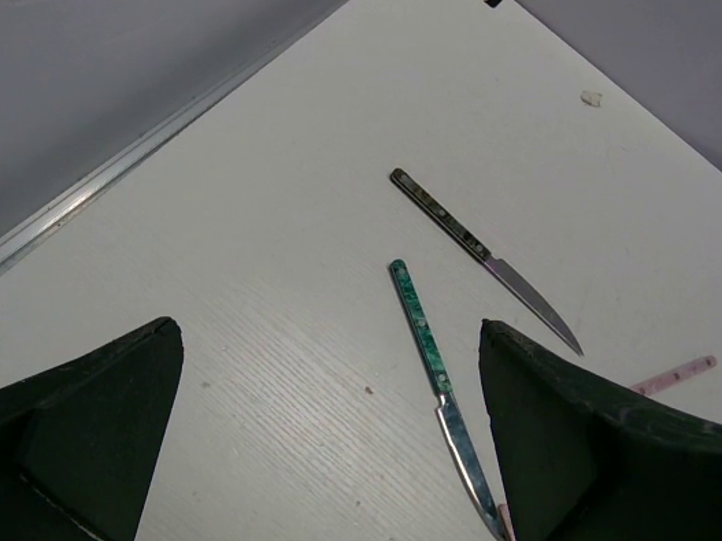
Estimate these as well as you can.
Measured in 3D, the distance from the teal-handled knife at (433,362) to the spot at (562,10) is 17.9 inches.
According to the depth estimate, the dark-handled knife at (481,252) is 19.1 inches from the camera.
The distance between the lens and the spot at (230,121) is 18.2 inches.
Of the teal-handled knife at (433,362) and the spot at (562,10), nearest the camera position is the teal-handled knife at (433,362).
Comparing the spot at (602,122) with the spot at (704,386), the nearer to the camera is the spot at (704,386).
